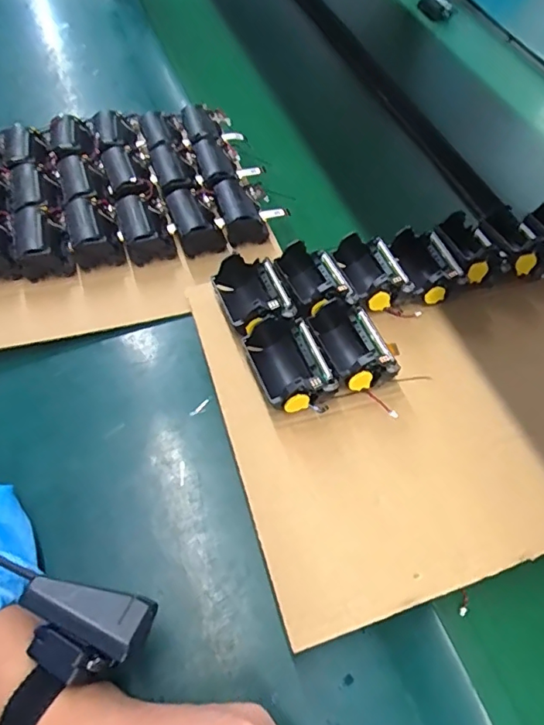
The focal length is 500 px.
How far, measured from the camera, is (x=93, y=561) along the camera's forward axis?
0.396m

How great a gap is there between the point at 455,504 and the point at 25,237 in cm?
44.7

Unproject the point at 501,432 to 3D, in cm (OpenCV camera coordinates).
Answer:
(18.6, 5.7, 40.8)

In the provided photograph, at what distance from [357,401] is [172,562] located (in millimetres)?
185

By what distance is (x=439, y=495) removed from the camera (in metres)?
0.374

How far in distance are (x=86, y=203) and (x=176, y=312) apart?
147 mm

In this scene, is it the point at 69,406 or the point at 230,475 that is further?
the point at 69,406

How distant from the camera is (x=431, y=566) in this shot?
0.347 meters

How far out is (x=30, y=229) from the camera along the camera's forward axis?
48.6 cm

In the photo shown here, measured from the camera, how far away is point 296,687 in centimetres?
34.9

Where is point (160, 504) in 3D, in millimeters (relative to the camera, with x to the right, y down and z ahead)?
(-88, 112, 409)

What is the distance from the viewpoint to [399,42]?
1.147 m

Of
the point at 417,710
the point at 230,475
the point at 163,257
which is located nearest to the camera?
the point at 417,710

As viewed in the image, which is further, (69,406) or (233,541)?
(69,406)

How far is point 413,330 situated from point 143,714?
0.338 meters

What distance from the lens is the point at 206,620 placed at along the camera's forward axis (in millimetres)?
367

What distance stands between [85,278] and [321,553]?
1.121ft

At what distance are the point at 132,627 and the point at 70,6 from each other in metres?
0.963

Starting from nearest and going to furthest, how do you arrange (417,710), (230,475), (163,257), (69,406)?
(417,710) < (230,475) < (69,406) < (163,257)

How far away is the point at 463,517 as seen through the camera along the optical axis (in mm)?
366

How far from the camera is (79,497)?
0.423 meters

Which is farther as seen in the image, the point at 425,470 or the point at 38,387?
the point at 38,387

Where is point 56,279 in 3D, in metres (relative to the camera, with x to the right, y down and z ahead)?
(-0.213, -0.083, 0.499)
